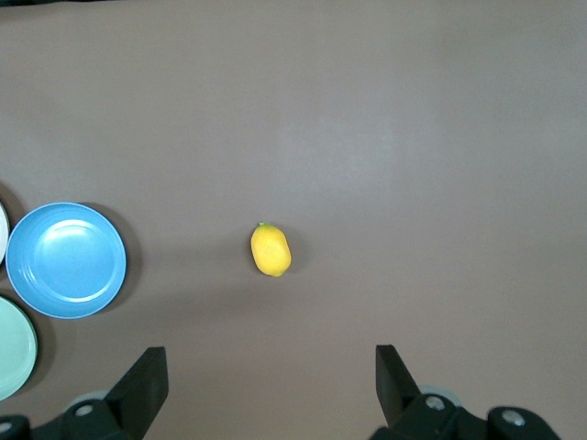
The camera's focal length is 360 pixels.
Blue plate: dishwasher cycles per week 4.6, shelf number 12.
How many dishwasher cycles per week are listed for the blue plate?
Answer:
4.6 cycles per week
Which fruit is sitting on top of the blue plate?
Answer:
There is no fruit on the blue plate; it is empty.
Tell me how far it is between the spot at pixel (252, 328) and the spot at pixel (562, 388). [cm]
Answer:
roughly 58.4 cm
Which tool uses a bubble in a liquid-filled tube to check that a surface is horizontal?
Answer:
A spirit level
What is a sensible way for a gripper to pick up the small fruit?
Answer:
Close the jaws gently around its middle so it isn't squashed or sent rolling.
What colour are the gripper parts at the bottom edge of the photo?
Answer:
The gripper parts are black.
